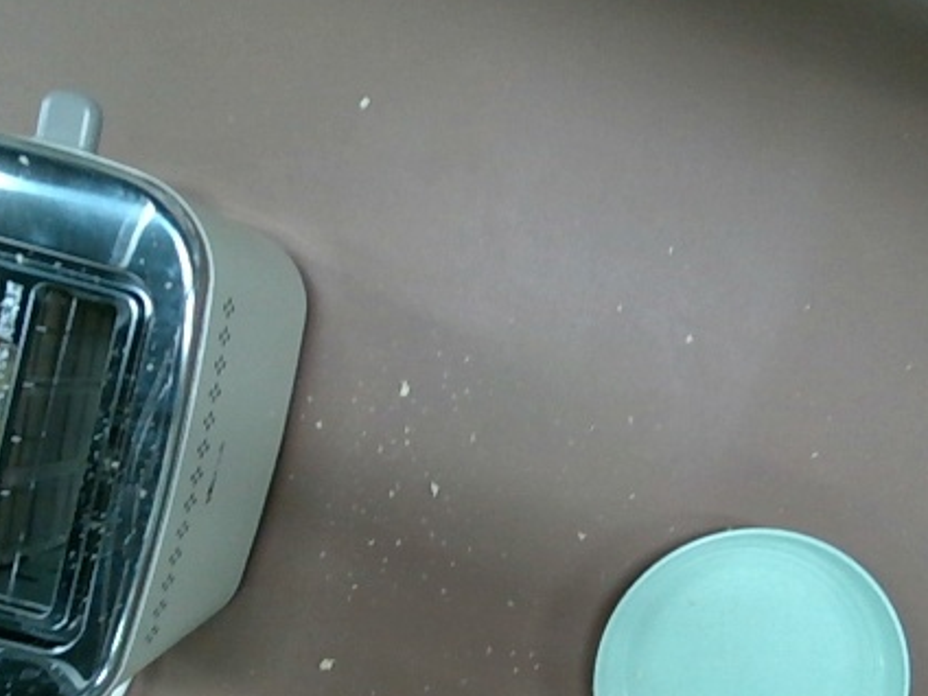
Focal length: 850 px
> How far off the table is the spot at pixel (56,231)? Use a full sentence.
The spot at pixel (56,231) is 184 millimeters above the table.
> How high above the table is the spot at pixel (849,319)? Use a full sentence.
Relative to the table, the height of the spot at pixel (849,319) is 0 millimeters.
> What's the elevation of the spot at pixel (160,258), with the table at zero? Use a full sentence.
Measured up from the table, the spot at pixel (160,258) is at 183 millimeters.
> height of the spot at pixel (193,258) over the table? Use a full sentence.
Relative to the table, the height of the spot at pixel (193,258) is 180 millimeters.
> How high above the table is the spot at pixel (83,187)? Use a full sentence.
Relative to the table, the height of the spot at pixel (83,187) is 183 millimeters.
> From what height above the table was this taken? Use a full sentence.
The lens's height over the table is 537 millimeters.
